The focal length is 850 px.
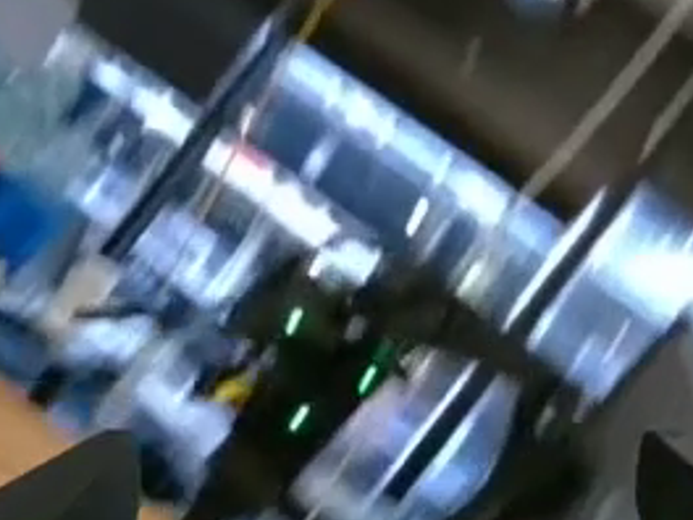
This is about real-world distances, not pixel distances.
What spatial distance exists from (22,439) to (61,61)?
10.927 feet

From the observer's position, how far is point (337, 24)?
138.47 inches

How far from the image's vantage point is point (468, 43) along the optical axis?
3500 mm

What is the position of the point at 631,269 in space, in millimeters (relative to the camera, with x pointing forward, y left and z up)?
(3404, -1117, -41)

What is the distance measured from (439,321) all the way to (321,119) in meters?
2.92

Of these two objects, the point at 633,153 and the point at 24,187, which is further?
the point at 633,153

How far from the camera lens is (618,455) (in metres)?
1.13

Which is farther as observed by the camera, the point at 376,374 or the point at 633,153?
the point at 633,153

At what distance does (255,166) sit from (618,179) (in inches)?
57.04

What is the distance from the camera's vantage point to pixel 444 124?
3.48m

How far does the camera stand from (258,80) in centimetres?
352.5

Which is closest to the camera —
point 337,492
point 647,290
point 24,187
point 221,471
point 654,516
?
point 654,516

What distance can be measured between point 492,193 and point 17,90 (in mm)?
2003

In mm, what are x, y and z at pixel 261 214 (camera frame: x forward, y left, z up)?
(3510, 356, 185)

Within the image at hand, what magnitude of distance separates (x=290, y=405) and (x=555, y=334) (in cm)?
289.5

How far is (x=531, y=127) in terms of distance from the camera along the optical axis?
347.3cm

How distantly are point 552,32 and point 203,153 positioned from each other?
4.874 feet

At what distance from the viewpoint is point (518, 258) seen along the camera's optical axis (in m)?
3.45

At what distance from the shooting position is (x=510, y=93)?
11.429ft

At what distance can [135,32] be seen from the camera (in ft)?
11.63

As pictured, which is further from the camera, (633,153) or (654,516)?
(633,153)

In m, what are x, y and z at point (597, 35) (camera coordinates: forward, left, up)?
(3.486, -0.990, 0.887)

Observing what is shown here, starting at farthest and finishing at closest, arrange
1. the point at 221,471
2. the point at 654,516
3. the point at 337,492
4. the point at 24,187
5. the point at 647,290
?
the point at 647,290 > the point at 24,187 > the point at 337,492 > the point at 221,471 > the point at 654,516
